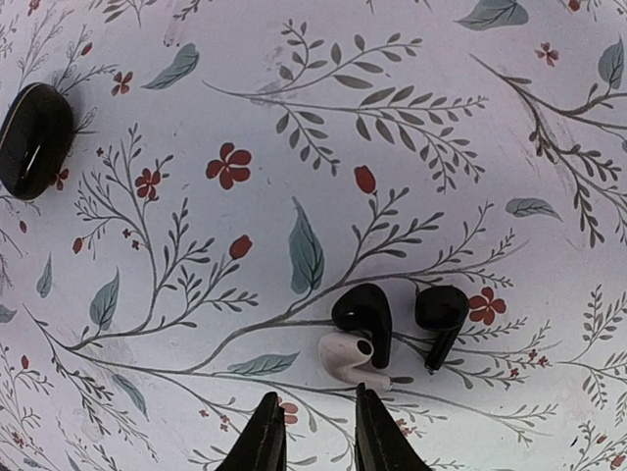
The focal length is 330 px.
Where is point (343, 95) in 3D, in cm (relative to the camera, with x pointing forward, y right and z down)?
(10.9, 1.0, -4.8)

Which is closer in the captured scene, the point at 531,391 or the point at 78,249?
the point at 531,391

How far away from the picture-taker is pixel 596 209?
0.322ft

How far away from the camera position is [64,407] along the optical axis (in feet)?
0.45

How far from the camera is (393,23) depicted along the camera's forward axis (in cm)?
10.5

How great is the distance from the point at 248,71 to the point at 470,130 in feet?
0.27

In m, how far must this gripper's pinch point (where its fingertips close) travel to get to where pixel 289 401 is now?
0.03

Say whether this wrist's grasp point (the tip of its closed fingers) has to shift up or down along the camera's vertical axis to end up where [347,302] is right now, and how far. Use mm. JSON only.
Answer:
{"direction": "up", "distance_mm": 30}

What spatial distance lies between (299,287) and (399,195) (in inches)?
1.81

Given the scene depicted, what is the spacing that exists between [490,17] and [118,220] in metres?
0.17

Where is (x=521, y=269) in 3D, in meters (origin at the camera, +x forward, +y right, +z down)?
(0.104, 0.074, 0.013)

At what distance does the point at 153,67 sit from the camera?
0.385 feet

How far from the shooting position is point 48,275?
0.13 meters

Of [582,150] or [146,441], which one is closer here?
[582,150]

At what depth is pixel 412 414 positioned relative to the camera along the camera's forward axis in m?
0.11

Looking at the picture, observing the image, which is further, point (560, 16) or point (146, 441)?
point (146, 441)

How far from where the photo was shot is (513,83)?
100mm

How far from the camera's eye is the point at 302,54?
0.11 meters

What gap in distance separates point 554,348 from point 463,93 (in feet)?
0.34

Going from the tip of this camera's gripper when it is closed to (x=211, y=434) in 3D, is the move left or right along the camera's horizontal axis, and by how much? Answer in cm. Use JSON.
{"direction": "left", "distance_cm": 4.7}

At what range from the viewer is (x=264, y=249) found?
11.5 cm

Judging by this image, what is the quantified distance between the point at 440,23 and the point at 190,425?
194 mm

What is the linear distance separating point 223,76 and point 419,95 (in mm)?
72

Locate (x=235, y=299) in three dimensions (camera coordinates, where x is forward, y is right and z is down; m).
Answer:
(0.118, -0.029, 0.024)

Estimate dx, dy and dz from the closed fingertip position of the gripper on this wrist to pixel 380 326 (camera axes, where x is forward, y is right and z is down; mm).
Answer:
(10, 20, -23)
